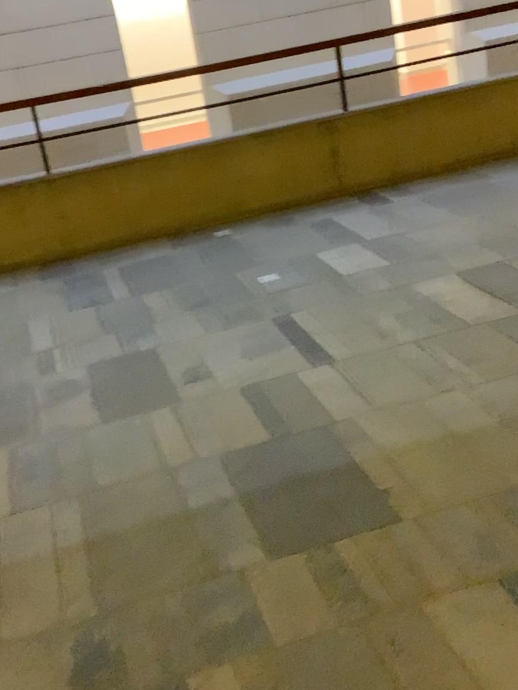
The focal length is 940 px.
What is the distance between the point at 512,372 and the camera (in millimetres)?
3106

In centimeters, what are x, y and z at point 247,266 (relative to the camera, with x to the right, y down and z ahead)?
(-6, -40, 473)

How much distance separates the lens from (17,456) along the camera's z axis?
314cm

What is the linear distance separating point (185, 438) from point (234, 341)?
77 centimetres

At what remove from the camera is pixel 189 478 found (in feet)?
9.29

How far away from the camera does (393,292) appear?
13.0ft

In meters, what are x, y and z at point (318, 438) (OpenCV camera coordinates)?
(0.18, 0.29, 2.93)

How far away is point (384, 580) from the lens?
7.31 ft

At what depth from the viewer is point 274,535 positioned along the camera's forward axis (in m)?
2.48

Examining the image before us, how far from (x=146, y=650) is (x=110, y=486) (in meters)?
0.78

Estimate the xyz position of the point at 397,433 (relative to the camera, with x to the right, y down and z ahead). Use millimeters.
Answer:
(417, 266, 2861)

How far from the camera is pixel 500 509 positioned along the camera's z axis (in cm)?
241

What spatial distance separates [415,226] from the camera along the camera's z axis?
490 cm

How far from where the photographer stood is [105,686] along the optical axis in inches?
80.9
